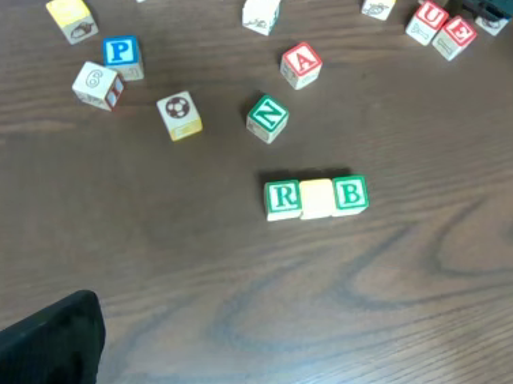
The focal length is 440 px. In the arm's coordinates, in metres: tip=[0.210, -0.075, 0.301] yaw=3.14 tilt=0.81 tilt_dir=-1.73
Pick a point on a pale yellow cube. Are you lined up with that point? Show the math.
Pale yellow cube: pixel (317, 188)
Where the gripper would land if lowered vertically: (250, 317)
Gap right in the picture ~ 0.053 m
Gap up in the picture ~ 0.110 m
Picture right, in the arm's axes = (cos(yaw), sin(yaw)) = (cos(3.14), sin(3.14)) = (-1.000, 0.002)
Picture up, in the arm's axes = (-sin(yaw), cos(yaw)) = (-0.002, -1.000)
Move = gap right * picture right + gap up * picture up = 0.053 * (-1.000, 0.002) + 0.110 * (-0.002, -1.000) = (-0.053, -0.110) m
New position = tip + move = (0.210, -0.075) + (-0.053, -0.110) = (0.157, -0.185) m
Length of the move = sqrt((-0.053)**2 + (-0.110)**2) = 0.122 m
Lined up (within 0.02 m)? 0.122 >= 0.02, so no
